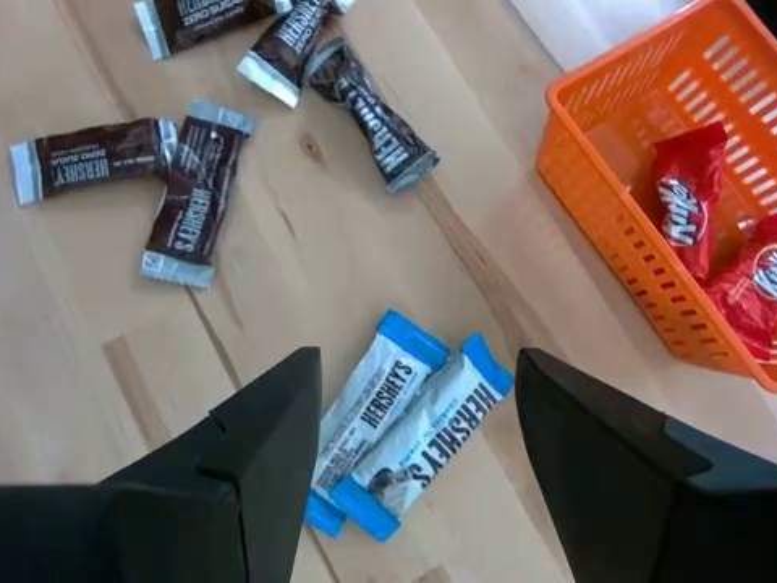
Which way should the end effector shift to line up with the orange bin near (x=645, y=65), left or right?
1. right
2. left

1. right

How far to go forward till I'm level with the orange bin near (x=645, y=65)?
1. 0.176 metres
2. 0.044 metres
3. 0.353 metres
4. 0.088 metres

1. 0.176 metres

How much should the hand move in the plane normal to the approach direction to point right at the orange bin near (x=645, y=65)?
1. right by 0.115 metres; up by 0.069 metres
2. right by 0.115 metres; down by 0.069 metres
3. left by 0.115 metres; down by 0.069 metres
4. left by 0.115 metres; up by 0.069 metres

1. right by 0.115 metres; up by 0.069 metres

